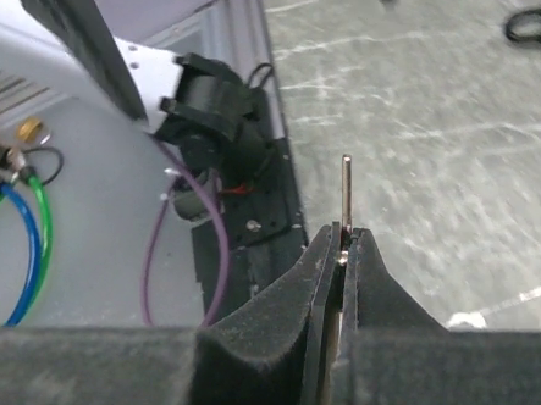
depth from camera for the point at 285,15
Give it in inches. approximately 27.3 inches
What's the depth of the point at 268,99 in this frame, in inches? approximately 25.3 inches
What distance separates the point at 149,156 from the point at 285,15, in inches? approximately 9.9 inches
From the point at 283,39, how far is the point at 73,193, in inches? approximately 13.2 inches
